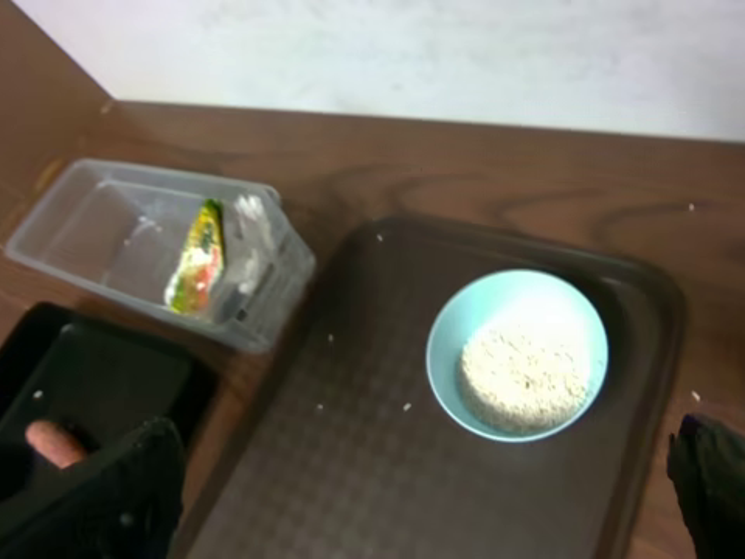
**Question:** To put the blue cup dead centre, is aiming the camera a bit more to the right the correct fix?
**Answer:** Yes

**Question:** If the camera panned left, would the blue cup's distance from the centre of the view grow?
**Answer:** Yes

